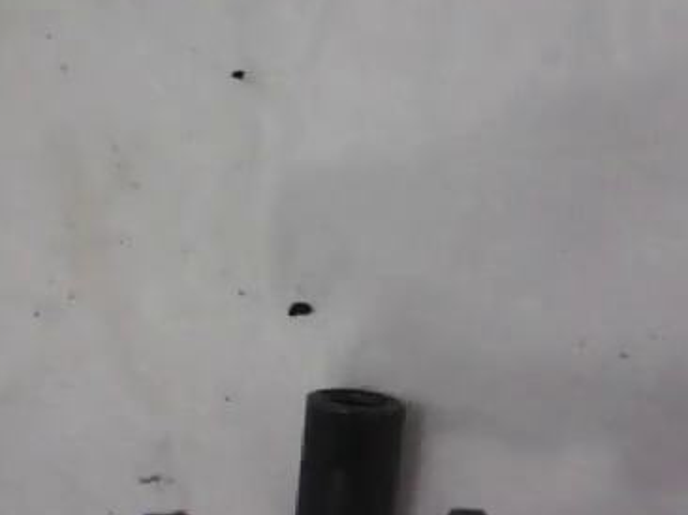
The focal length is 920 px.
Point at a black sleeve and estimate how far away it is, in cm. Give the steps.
Pixel: (350, 491)
Endpoints: (298, 488), (398, 498)
Apparent span = √((398 − 298)² + (498 − 488)²) = 100 px
Real span ≈ 1.8 cm
Depth = focal length × real span ÷ apparent span = 920 × 1.8 ÷ 100 = 16.6 cm
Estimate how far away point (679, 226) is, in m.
0.16
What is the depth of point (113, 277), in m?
0.18
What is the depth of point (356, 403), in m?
0.16
